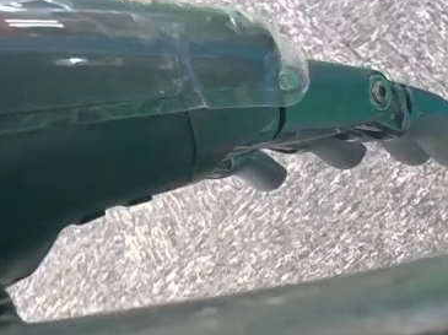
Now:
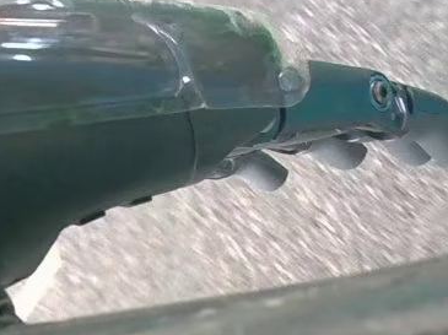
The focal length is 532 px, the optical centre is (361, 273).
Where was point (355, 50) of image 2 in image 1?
out of view
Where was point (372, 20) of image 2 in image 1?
out of view
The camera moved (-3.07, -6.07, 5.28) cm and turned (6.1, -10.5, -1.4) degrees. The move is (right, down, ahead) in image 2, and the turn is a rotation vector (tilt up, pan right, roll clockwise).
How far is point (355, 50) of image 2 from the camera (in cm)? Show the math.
Match in image 1: out of view, so can't triangulate
Estimated depth ≈ 65.2 cm
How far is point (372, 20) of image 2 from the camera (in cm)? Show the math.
Match in image 1: out of view, so can't triangulate
Estimated depth ≈ 64.5 cm
